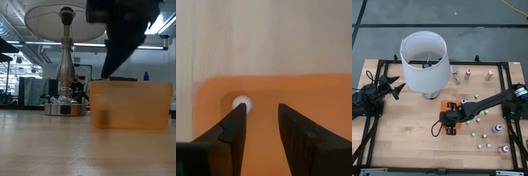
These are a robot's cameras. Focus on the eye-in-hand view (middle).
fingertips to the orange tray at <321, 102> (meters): 0.11
